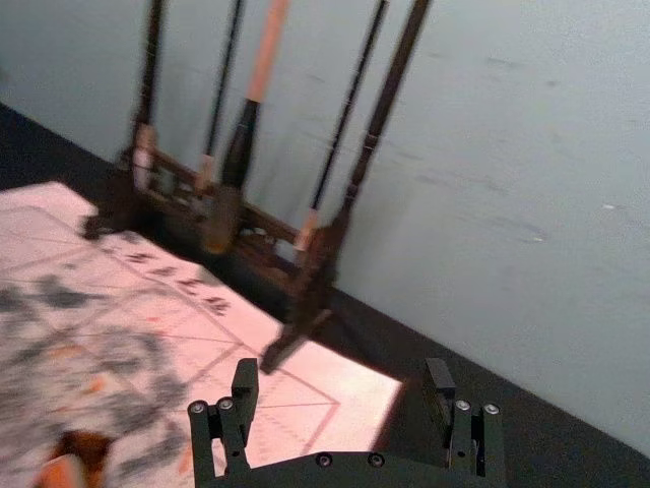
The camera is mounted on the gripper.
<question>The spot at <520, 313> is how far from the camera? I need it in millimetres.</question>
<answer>411</answer>
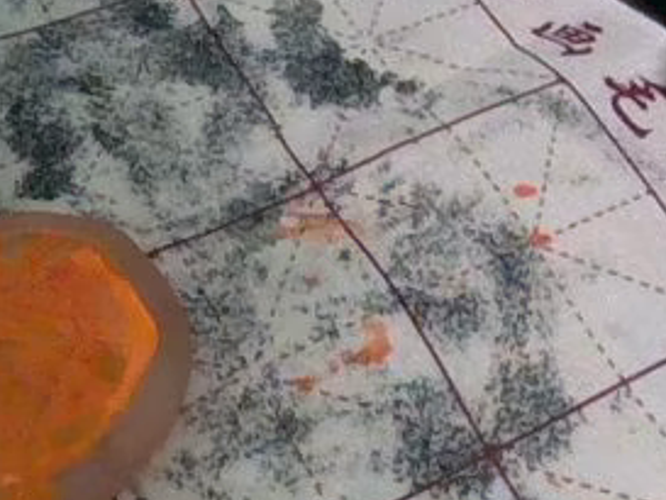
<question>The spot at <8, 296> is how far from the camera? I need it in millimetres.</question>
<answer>252</answer>
